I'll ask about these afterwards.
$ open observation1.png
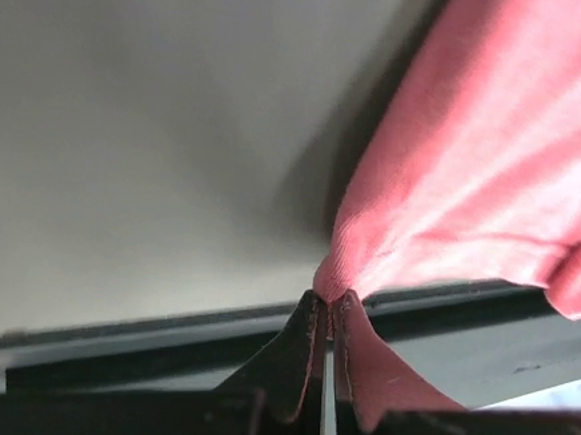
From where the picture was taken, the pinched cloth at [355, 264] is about 148 millimetres away.
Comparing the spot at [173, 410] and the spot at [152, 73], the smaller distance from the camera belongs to the spot at [173, 410].
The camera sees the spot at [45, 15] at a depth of 83 millimetres.
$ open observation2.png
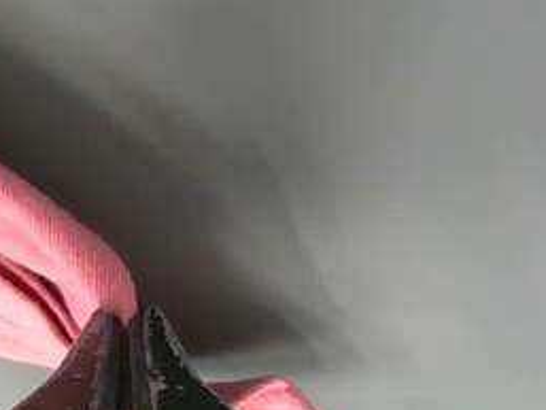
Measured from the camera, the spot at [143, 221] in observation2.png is 163 millimetres away.
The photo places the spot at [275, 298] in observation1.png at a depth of 170 millimetres.
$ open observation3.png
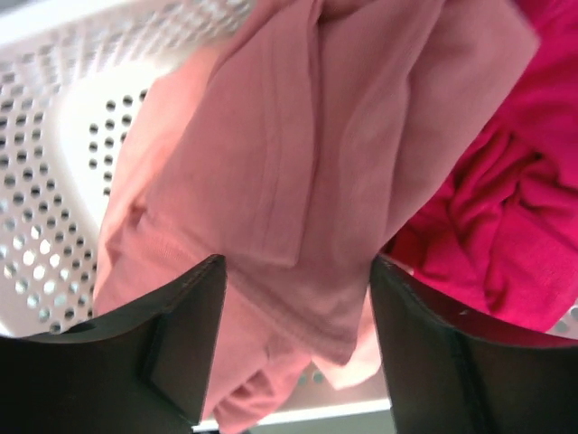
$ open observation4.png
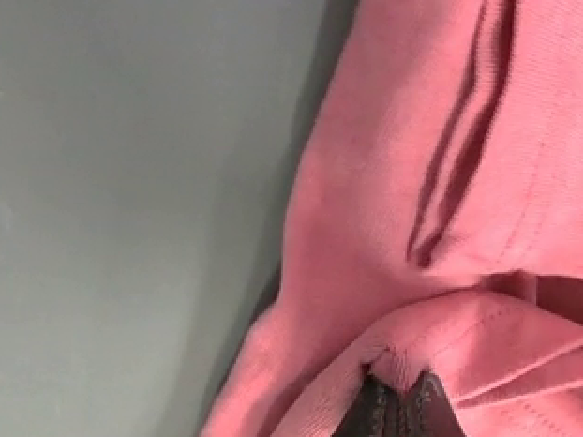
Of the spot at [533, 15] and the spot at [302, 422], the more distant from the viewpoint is the spot at [302, 422].
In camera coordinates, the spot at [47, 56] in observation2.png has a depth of 138 millimetres.
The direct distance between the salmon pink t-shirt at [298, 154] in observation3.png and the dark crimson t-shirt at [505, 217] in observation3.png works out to 113 millimetres.
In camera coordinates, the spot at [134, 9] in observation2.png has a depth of 130 millimetres.
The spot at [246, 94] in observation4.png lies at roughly 131 millimetres from the camera.
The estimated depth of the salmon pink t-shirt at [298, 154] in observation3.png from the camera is 130 millimetres.
